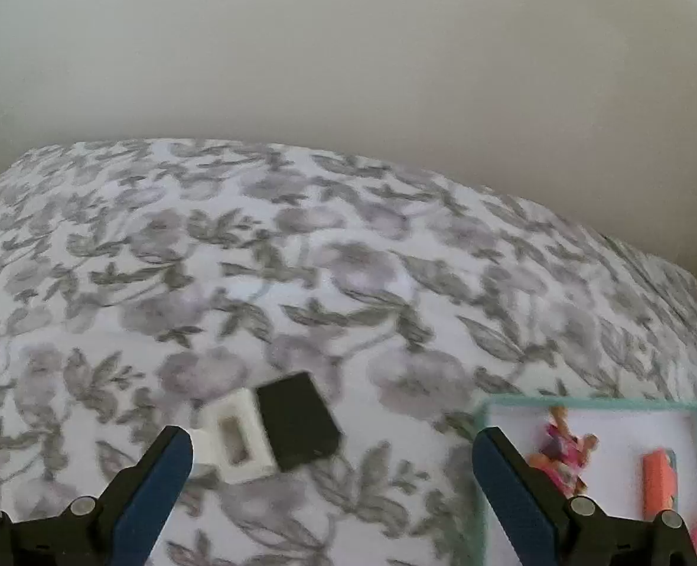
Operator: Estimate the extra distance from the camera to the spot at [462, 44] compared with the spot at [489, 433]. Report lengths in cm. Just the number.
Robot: 24.9
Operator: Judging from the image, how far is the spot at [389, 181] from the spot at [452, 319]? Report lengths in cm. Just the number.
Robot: 19.6
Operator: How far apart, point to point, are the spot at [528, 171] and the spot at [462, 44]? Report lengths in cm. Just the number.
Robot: 18.8
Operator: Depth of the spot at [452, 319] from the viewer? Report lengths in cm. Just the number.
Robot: 28.9
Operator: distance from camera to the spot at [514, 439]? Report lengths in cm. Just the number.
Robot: 22.2
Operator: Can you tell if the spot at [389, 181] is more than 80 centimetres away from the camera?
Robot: No
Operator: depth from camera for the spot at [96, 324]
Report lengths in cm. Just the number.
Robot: 24.6
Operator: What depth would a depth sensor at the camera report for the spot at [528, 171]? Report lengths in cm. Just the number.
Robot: 43.2
